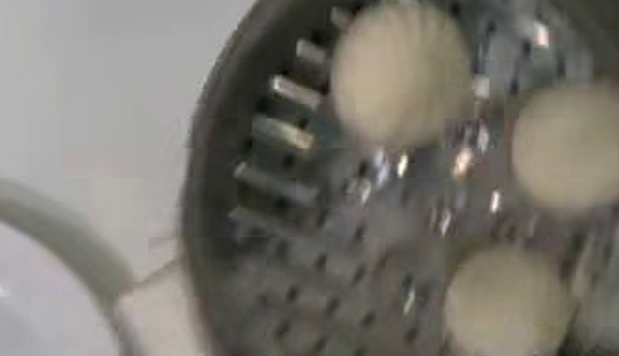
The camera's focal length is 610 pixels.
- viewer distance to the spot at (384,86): 0.301 metres
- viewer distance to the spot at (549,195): 0.344 metres
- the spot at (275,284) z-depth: 0.354 metres
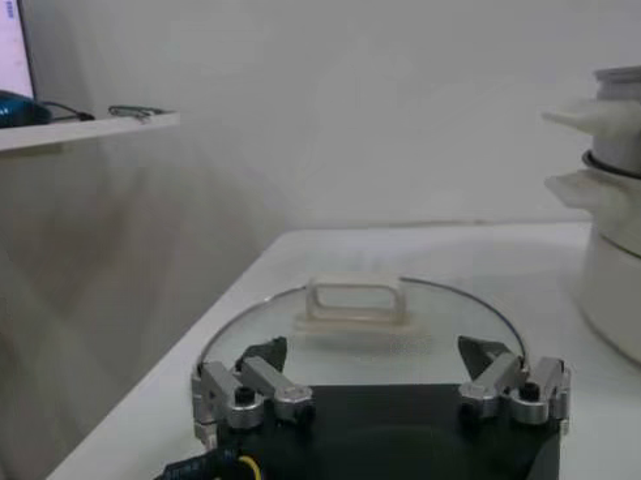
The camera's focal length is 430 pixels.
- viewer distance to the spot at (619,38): 0.557 metres
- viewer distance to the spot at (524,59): 0.591 metres
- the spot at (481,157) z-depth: 0.648 metres
